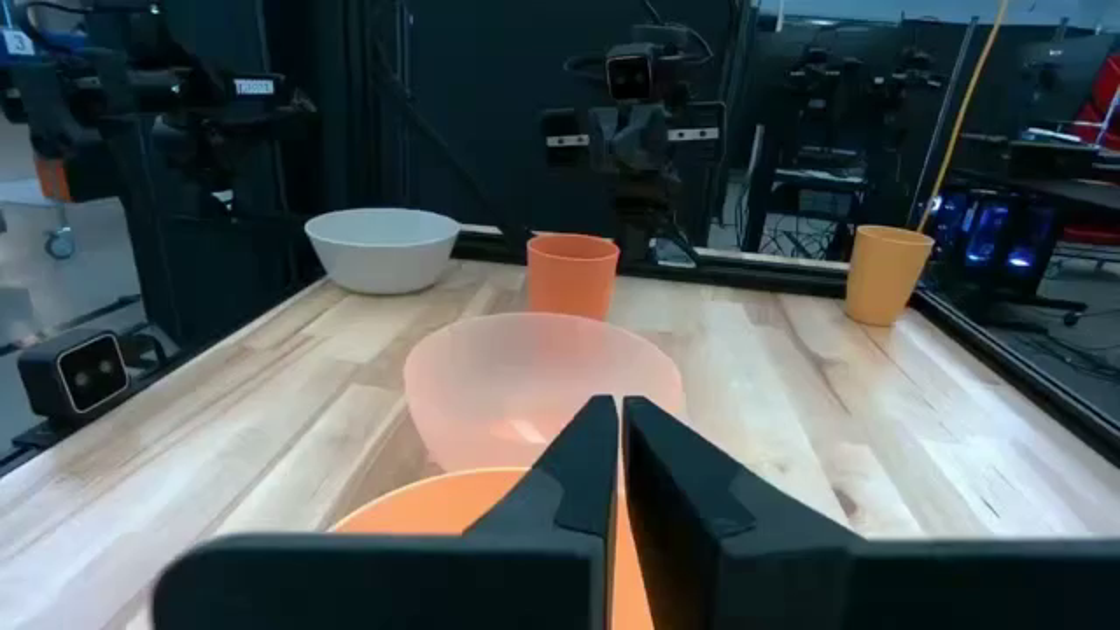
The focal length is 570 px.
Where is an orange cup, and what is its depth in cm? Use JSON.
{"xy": [562, 277], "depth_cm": 49.2}
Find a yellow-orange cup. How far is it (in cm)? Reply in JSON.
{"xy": [893, 247], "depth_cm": 60.9}
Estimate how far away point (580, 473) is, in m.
0.07
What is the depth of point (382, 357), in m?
0.49
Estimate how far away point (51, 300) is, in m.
2.48
